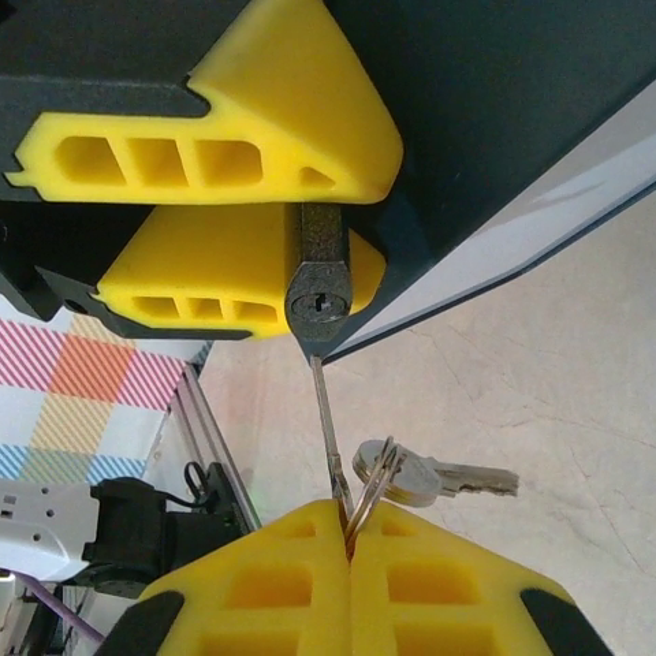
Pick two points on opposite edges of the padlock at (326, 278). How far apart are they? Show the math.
Physical size: about 1.1 cm
Endpoints: (291, 278), (350, 278)
Apparent size = 350 - 291 = 59 px
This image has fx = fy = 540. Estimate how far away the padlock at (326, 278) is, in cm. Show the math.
Distance = focal length * physical size / apparent size = 540 * 1.1 / 59 = 10.1 cm
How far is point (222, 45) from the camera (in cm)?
7.8
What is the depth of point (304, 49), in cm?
8.7
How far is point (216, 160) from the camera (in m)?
0.088
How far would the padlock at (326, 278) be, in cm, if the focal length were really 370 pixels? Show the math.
Distance = focal length * physical size / apparent size = 370 * 1.1 / 59 = 6.9 cm
